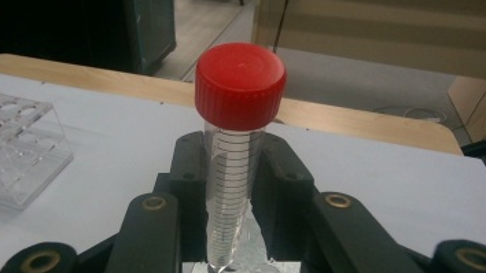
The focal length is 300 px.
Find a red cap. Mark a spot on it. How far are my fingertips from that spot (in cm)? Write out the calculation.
Where the fingertips would meet: at (230, 177), depth ≈ 11.2 cm
Red cap: at (240, 73), depth ≈ 6.0 cm
Forward = object depth - fingertip depth = 6.0 - 11.2 = -5.2 cm
Right of the fingertips ≈ -0.2 cm
Down from the fingertips ≈ -2.4 cm
Distance = √(forward² + right² + down²) = √((-5.2)² + (-0.2)² + (-2.4)²) = 5.7 cm
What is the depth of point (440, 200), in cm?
29.7
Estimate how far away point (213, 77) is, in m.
0.060
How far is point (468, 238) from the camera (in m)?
0.265
